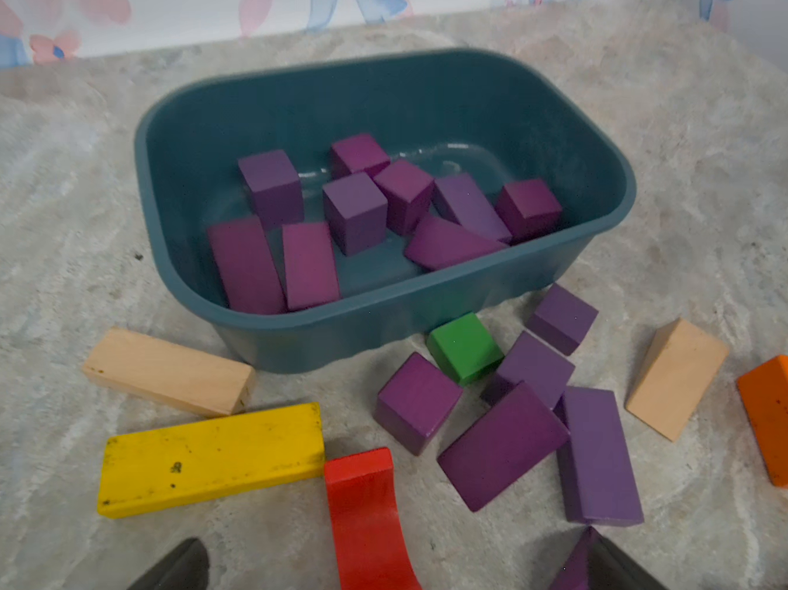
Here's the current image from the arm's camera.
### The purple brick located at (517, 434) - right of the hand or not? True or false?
true

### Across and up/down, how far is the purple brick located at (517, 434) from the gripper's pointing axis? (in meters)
Go 0.051 meters to the right and 0.027 meters down.

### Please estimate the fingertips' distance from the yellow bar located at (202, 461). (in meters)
It measures 0.108 meters.

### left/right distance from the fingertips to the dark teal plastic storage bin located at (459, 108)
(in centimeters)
Probably 4.4 centimeters to the right.

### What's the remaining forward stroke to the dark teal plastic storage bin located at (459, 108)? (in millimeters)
It's 261 millimeters.

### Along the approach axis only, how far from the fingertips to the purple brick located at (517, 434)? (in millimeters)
70 millimeters.

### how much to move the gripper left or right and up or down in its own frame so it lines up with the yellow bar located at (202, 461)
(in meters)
In the gripper's own frame, pointing the fingers straight at the yellow bar located at (202, 461) calls for a shift of 0.083 meters to the left and 0.033 meters down.

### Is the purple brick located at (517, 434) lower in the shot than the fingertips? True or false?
False.

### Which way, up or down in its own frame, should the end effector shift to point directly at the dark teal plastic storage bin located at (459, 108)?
The gripper should go up.

